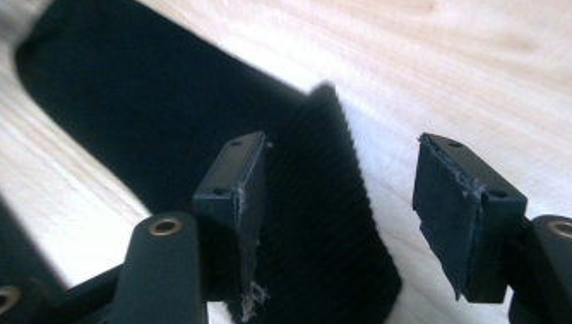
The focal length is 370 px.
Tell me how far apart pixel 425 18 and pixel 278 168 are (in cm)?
10.8

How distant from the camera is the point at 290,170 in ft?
0.47

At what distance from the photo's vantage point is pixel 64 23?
20.7 centimetres

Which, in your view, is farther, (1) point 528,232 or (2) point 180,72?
(2) point 180,72

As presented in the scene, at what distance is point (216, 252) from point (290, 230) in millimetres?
57

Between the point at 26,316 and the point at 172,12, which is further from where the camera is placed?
the point at 172,12

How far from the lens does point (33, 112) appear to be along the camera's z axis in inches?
7.36

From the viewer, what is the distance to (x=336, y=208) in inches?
5.04

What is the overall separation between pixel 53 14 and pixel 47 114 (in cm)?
6.7

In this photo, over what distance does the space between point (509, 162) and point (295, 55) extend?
10.6 centimetres

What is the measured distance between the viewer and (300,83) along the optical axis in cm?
17.3

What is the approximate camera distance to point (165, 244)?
64 millimetres

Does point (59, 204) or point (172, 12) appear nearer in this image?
point (59, 204)

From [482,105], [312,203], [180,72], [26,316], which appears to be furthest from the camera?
[180,72]

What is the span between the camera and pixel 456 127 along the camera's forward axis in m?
0.15

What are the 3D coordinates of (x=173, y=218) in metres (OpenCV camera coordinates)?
(-0.021, 0.010, 0.071)

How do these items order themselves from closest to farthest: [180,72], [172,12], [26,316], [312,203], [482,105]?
[26,316], [312,203], [482,105], [180,72], [172,12]

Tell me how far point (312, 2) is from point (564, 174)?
14.0 centimetres

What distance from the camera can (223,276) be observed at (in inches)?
2.88

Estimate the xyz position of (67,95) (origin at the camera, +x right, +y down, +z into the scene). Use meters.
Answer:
(-0.108, -0.033, 0.187)

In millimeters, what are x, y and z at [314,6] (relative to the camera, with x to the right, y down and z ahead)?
(15, -82, 192)

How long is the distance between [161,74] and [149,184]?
0.06 meters

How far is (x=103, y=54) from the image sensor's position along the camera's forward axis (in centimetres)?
19.3
